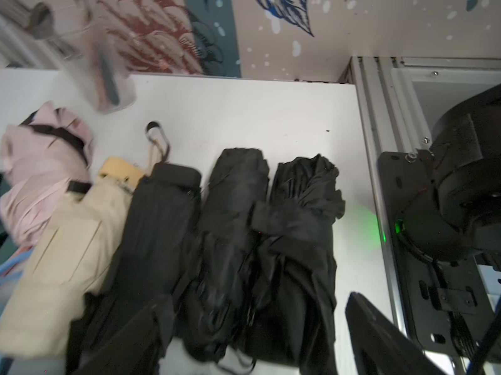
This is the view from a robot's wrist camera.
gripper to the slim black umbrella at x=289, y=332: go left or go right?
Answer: Right
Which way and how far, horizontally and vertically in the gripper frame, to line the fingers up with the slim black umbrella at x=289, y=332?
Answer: Right: 20 mm; down: 60 mm
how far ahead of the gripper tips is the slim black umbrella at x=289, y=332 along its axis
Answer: 22 mm
